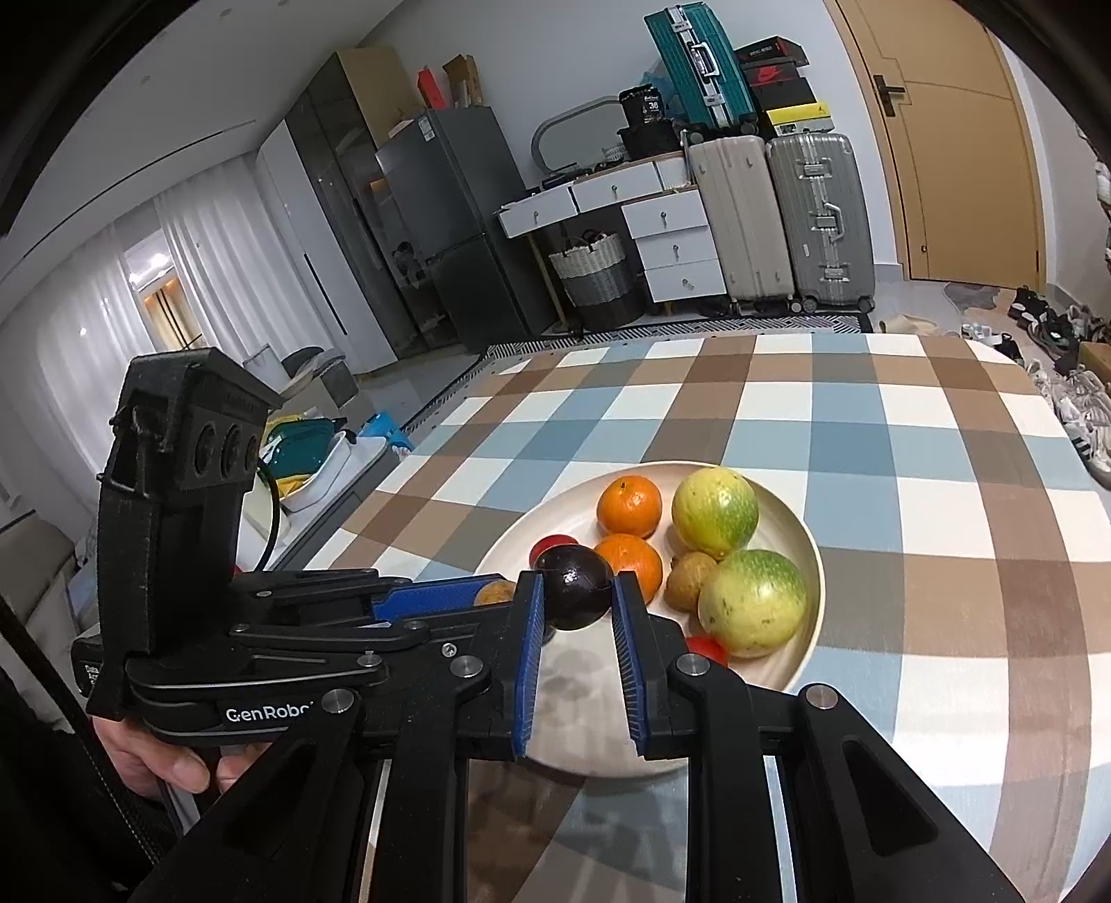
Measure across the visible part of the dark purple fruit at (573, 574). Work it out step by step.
Real span ≈ 2.7 cm
Opposite edges: (566, 543), (586, 626)
Span in pixels = sqrt((586 - 566)^2 + (626 - 543)^2) = 85 px
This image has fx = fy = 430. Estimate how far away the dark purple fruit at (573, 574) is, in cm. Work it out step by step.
Depth = focal length * real span / span in pixels = 430 * 2.7 / 85 = 13.7 cm
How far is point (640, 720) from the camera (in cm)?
7.2
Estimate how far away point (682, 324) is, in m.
1.897
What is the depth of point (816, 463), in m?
0.284
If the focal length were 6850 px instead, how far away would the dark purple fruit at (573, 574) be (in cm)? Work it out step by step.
Depth = focal length * real span / span in pixels = 6850 * 2.7 / 85 = 217.6 cm
